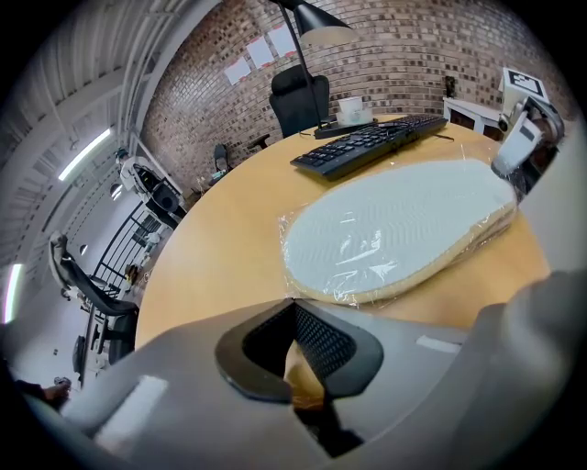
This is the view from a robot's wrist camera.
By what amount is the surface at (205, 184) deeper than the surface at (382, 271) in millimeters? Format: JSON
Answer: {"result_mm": 2746}
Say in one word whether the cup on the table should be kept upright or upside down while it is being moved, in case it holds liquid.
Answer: Upright
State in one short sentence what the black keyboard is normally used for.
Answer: It is used for typing text and commands into a computer.
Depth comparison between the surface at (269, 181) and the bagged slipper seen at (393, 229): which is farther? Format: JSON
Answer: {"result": "surface at (269, 181)"}
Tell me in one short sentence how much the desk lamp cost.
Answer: The photo doesn't show what the lamp cost, so I can't tell.
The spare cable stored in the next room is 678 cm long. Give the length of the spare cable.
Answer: 678 cm
